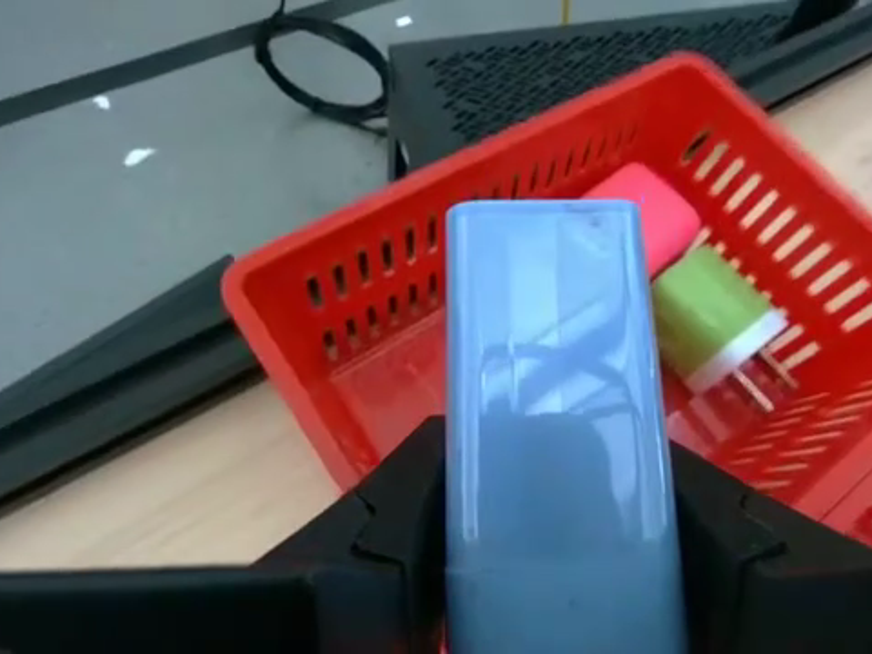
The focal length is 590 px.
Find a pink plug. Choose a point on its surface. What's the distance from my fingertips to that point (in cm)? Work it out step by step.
Where the fingertips would meet: pixel (526, 436), depth ≈ 11.0 cm
Pink plug: pixel (671, 224), depth ≈ 17.3 cm
Ahead = object depth − fingertip depth = 17.3 − 11.0 = 6.3 cm
Right of the fingertips ≈ 4.9 cm
Down from the fingertips ≈ -5.1 cm
Total distance = √(ahead² + right² + down²) = √(6.3² + 4.9² + (-5.1)²) = 9.5 cm
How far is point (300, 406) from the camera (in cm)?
11.6
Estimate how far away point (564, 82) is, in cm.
63.4
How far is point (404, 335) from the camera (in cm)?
18.1
